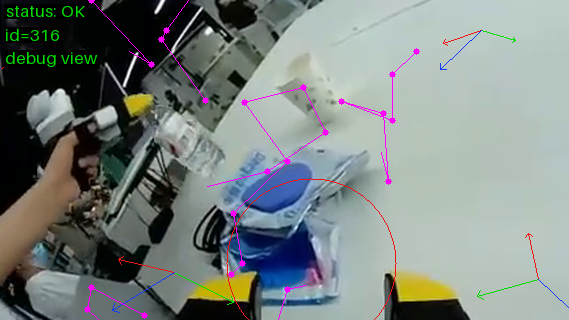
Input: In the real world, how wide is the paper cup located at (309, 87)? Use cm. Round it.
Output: It measures about 5 cm.
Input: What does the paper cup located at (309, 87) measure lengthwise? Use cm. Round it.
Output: 9 cm end to end.
